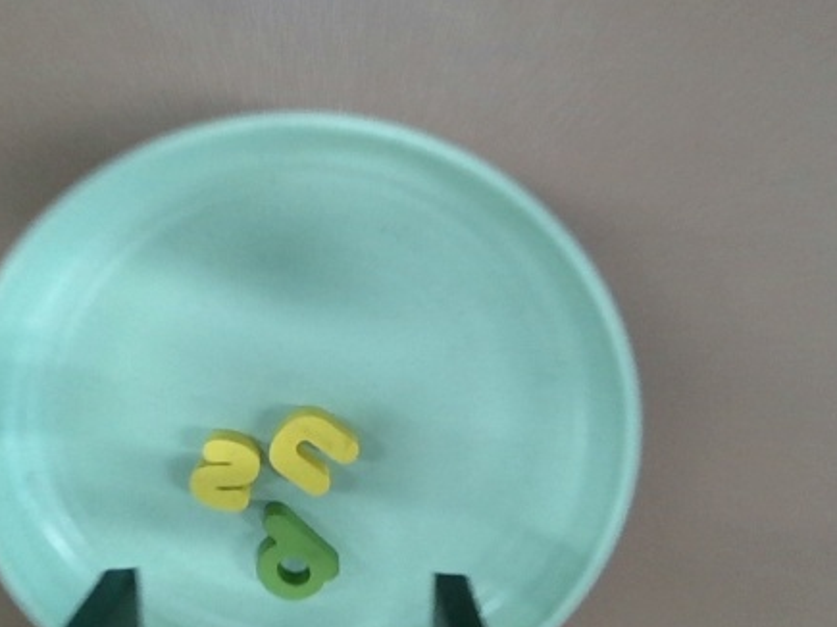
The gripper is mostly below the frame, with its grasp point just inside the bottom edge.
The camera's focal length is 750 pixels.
How far should the hand move laterally to line up with the green plate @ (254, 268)?
Answer: left 1.4 cm
How far ahead of the fingertips, along the approach axis, is the green plate?
Answer: 6.7 cm
